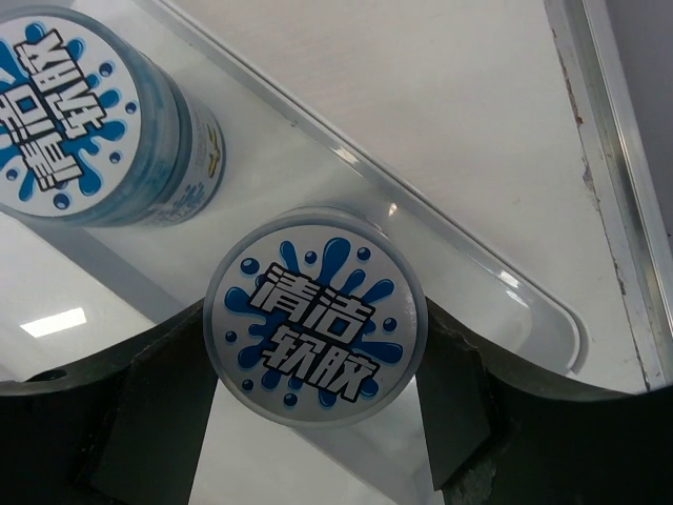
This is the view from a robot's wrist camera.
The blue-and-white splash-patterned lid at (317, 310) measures 60 millimeters across.
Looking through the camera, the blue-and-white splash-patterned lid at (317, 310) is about 110 millimeters away.
